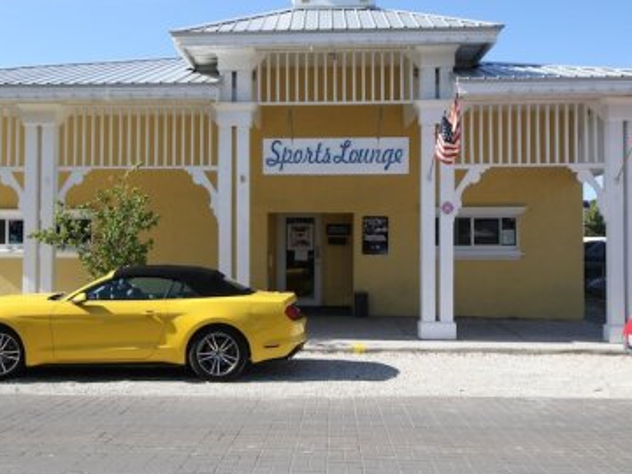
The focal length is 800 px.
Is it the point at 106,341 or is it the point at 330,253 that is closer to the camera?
the point at 106,341

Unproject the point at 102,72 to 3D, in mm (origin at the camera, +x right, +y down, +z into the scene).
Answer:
(-3961, -3049, 14675)

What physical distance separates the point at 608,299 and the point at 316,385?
226 inches

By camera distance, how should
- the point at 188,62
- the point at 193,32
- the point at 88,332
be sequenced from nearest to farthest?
the point at 88,332 → the point at 193,32 → the point at 188,62

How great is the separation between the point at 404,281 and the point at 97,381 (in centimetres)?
806

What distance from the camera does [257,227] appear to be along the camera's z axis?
16.3 metres

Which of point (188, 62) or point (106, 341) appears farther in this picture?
point (188, 62)

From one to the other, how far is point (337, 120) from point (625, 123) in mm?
5436

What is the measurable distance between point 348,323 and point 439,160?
414 cm

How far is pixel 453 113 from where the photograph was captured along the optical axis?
1181cm

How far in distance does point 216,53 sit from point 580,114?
6.00 metres

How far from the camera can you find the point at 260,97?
13.4 meters

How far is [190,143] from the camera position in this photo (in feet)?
44.7

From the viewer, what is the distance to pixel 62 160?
1369 cm

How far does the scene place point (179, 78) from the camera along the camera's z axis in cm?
1368

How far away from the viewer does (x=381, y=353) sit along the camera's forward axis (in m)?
12.0

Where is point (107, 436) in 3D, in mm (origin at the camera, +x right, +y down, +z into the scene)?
(-1803, 1726, 6868)

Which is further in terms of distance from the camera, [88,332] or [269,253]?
[269,253]

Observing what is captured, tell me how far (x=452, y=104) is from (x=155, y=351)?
20.3 ft

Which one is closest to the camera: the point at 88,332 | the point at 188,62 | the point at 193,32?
the point at 88,332

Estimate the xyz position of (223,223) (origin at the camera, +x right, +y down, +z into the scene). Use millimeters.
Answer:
(-1514, -216, 13076)

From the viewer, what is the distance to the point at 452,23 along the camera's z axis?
13244 mm

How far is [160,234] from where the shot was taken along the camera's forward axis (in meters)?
16.2
